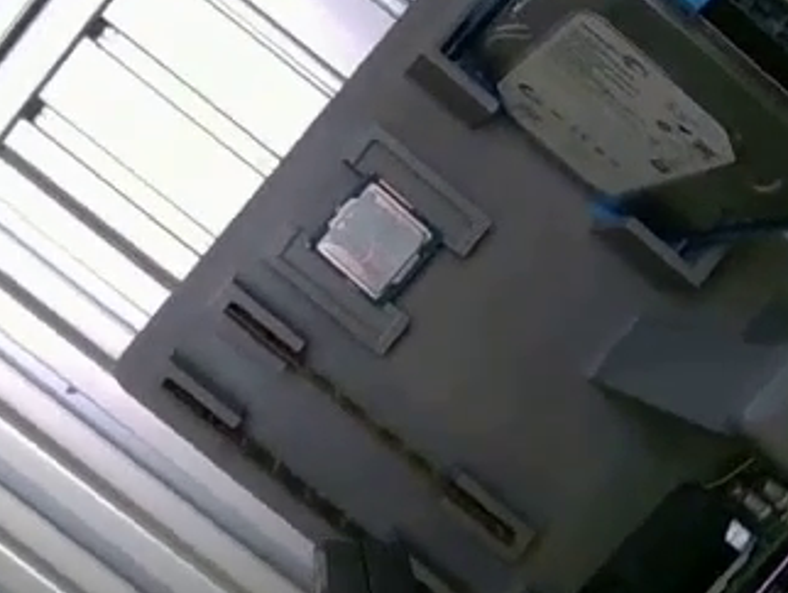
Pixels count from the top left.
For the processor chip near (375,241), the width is 0.035 metres.
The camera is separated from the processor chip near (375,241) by 0.356 metres.
